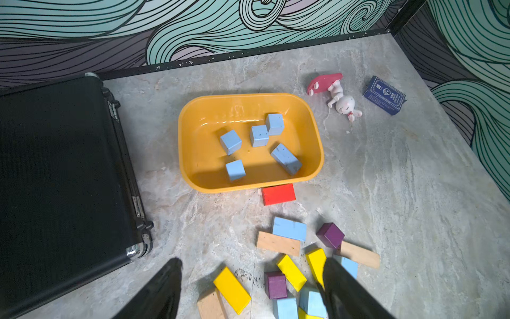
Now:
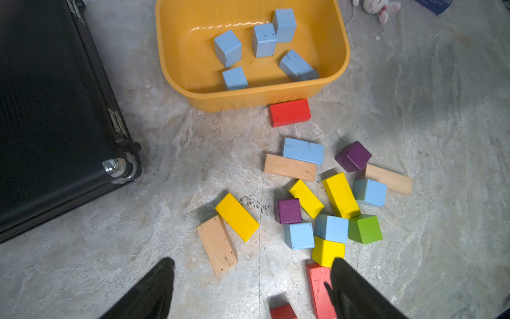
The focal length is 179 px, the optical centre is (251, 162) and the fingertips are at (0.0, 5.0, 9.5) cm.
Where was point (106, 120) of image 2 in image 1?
[131, 208]
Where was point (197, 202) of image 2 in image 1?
[198, 274]
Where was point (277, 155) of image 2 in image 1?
[267, 233]
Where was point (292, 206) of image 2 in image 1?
[279, 281]
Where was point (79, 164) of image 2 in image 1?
[106, 249]
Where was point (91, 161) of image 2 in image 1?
[117, 247]
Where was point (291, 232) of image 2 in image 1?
[278, 307]
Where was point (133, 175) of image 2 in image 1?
[146, 253]
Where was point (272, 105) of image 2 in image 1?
[264, 188]
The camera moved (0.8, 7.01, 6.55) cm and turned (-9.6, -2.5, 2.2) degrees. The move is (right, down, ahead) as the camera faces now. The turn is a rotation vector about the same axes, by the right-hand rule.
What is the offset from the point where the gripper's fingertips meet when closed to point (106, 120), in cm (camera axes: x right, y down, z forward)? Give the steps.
Match in image 1: (131, 208)
Lens distortion: small, but non-square pixels can throw off triangulation
Depth by eye: about 20.6 cm
Right of the camera: about -16.8 cm
Down from the camera: about -4.6 cm
Offset = (right, down, depth) - fingertips = (-16.8, -4.6, 20.6) - (0.0, 5.0, 9.5) = (-16.8, -9.6, 11.1) cm
If I closed now, would that point be between the fingertips? no
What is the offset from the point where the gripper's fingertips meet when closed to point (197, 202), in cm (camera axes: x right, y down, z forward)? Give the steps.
Match in image 1: (198, 274)
Lens distortion: small, but non-square pixels can throw off triangulation
Depth by eye: about 25.6 cm
Right of the camera: about -7.7 cm
Down from the camera: about 5.3 cm
Offset = (right, down, depth) - fingertips = (-7.7, 5.3, 25.6) - (0.0, 5.0, 9.5) = (-7.7, 0.3, 16.1) cm
If I closed now, would that point be between the fingertips? no
